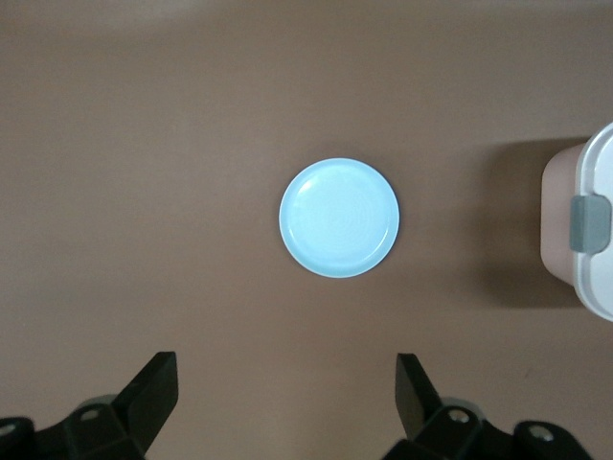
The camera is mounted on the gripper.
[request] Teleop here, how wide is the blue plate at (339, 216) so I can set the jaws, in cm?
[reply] 18.5cm
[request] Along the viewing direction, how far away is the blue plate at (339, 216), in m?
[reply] 0.588m
